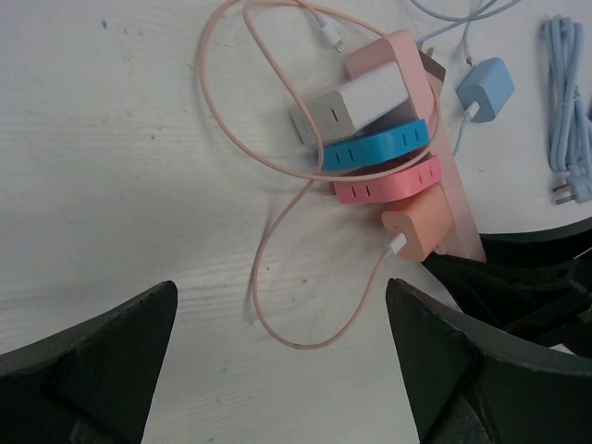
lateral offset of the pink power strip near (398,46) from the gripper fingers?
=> Right 2.8 inches.
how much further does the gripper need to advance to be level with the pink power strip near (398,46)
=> 6.3 inches.
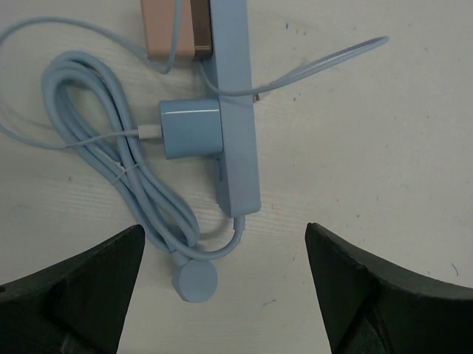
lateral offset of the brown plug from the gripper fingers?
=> Left 0.9 inches.
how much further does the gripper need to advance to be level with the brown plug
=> 4.9 inches.
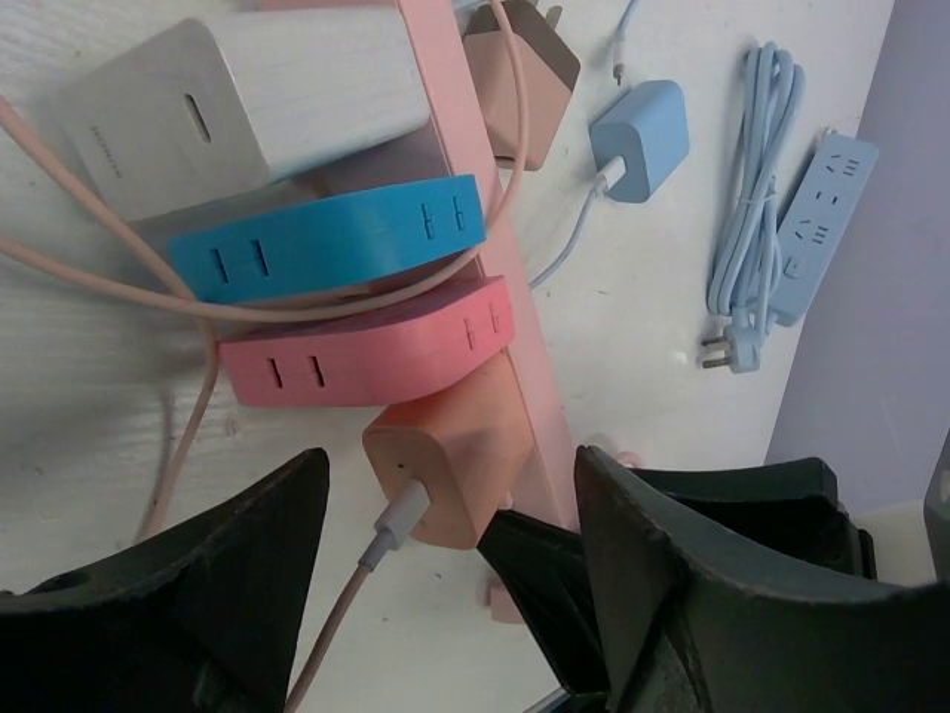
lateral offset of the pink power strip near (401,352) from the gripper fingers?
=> Left 0.4 inches.
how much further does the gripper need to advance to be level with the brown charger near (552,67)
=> 5.3 inches.
